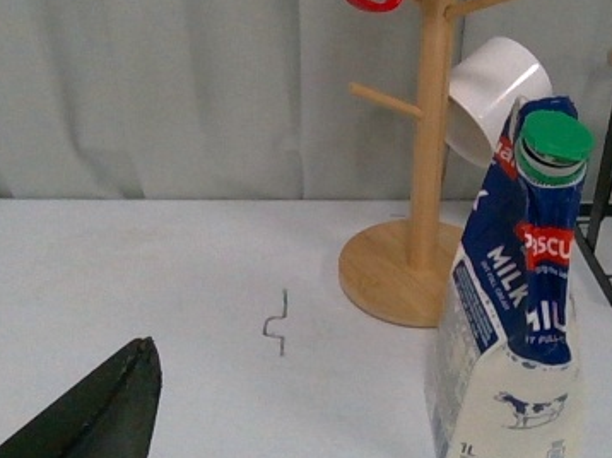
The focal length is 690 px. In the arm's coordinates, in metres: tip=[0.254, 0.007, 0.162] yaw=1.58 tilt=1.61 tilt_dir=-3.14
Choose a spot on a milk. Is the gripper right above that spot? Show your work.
Milk: pixel (510, 328)
Spot straight below the gripper: below the picture
Offset right in the picture ≈ 0.065 m
Offset up in the picture ≈ 0.170 m
Picture right, in the arm's axes = (cos(yaw), sin(yaw)) = (cos(1.58), sin(1.58)) = (-0.009, 1.000)
Picture up, in the arm's axes = (-sin(yaw), cos(yaw)) = (-1.000, -0.009)
Move = offset right × picture right + offset up × picture up = 0.065 × (-0.009, 1.000) + 0.170 × (-1.000, -0.009) = (-0.171, 0.063) m
Goal = tip + move = (0.254, 0.007) + (-0.171, 0.063) = (0.083, 0.070) m
Length of the move = √((-0.171)² + 0.063²) = 0.182 m
Lined up (within 0.02 m)? 0.182 ≥ 0.02, so no
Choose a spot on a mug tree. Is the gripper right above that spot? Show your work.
Mug tree: pixel (424, 123)
Spot straight below the gripper: below the picture
Offset right in the picture ≈ 0.038 m
Offset up in the picture ≈ 0.348 m
Picture right, in the arm's axes = (cos(yaw), sin(yaw)) = (cos(1.58), sin(1.58)) = (-0.009, 1.000)
Picture up, in the arm's axes = (-sin(yaw), cos(yaw)) = (-1.000, -0.009)
Move = offset right × picture right + offset up × picture up = 0.038 × (-0.009, 1.000) + 0.348 × (-1.000, -0.009) = (-0.348, 0.035) m
Goal = tip + move = (0.254, 0.007) + (-0.348, 0.035) = (-0.094, 0.042) m
Length of the move = √((-0.348)² + 0.035²) = 0.350 m
Lined up (within 0.02 m)? 0.350 ≥ 0.02, so no
